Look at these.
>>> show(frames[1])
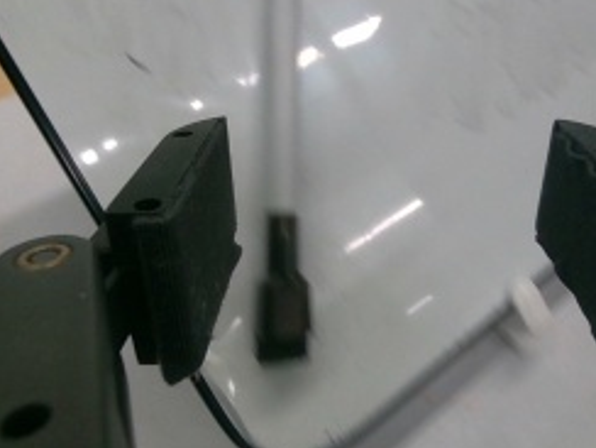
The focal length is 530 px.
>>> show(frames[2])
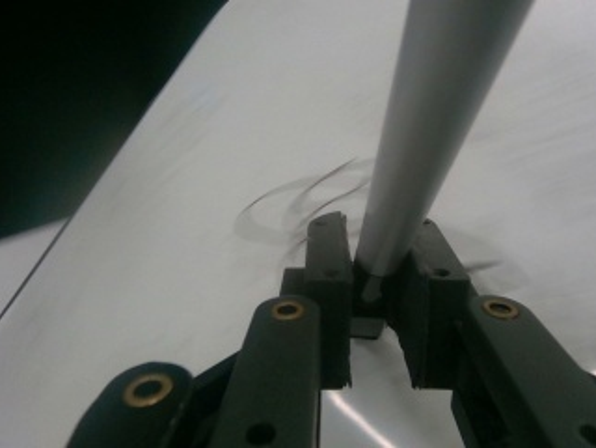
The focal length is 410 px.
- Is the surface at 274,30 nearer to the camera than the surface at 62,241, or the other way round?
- the surface at 274,30
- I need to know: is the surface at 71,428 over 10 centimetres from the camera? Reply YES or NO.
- YES
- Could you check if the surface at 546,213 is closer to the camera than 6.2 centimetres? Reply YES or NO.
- NO
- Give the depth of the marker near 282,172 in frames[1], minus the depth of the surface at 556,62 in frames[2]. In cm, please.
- 5.5 centimetres
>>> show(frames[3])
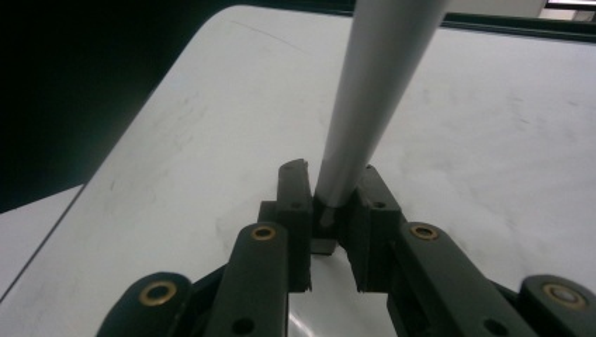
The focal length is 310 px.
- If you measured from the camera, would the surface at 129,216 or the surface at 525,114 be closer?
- the surface at 525,114
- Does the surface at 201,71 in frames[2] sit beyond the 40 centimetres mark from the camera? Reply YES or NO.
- NO
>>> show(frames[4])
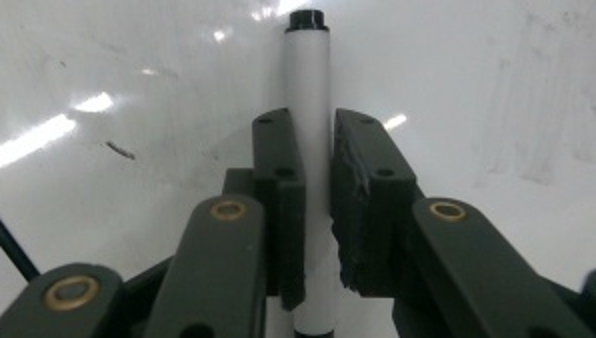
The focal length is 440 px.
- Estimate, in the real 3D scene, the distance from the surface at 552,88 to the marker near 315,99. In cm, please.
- 8.4 centimetres
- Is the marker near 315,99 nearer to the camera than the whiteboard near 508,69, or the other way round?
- the marker
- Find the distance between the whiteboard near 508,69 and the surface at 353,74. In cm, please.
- 5.0 centimetres
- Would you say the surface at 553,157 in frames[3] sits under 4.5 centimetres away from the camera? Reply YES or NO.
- NO
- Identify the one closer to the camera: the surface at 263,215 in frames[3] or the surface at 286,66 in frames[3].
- the surface at 263,215 in frames[3]
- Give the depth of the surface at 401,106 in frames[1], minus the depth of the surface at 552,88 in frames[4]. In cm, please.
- 5.4 centimetres
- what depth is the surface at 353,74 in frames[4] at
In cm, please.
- 11.3 centimetres
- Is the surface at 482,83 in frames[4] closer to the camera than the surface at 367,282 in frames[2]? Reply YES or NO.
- NO
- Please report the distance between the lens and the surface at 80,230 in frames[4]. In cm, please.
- 9.4 centimetres
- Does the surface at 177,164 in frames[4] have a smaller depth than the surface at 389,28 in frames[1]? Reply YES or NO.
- YES
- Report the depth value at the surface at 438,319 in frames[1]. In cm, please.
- 19.1 centimetres
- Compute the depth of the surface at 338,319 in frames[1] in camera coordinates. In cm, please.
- 17.8 centimetres
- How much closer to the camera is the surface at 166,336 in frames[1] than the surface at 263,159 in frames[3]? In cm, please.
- 6.6 centimetres
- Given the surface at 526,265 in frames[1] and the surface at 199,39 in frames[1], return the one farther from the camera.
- the surface at 526,265 in frames[1]
